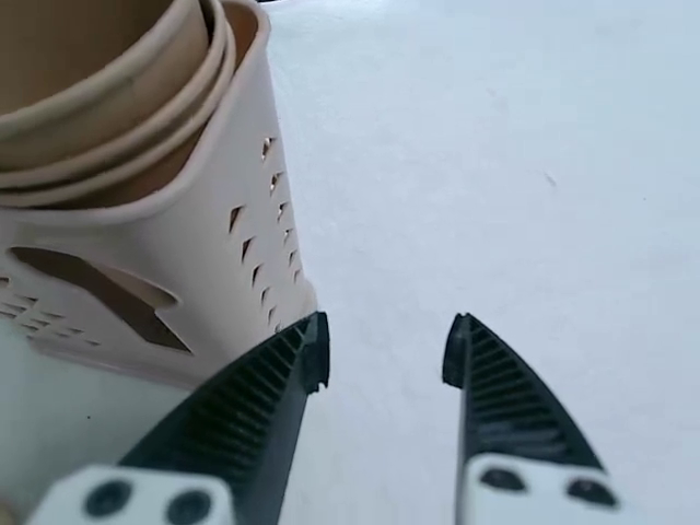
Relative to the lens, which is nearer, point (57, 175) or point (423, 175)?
point (57, 175)

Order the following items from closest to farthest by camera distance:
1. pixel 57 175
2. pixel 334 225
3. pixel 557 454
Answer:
pixel 557 454 < pixel 57 175 < pixel 334 225

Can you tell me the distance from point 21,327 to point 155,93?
17.8 centimetres

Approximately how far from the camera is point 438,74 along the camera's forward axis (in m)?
0.34

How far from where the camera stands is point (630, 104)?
31.9cm

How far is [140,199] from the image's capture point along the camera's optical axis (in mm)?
104

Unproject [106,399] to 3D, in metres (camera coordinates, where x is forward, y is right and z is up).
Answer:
(0.242, -0.115, -0.070)

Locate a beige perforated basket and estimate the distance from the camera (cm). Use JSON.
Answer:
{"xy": [236, 245], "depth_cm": 14.3}

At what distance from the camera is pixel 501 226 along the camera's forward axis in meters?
0.28

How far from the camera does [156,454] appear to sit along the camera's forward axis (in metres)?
0.08

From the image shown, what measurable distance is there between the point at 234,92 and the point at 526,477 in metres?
0.10

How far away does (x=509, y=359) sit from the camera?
0.364 feet

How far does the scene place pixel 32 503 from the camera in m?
0.22

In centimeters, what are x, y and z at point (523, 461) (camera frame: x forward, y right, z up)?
(8.1, 2.9, -3.3)

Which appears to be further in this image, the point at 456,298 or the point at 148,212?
the point at 456,298

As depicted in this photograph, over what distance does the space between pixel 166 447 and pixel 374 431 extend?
0.511ft

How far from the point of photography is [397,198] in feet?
0.96

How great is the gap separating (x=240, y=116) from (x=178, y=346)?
0.339 ft
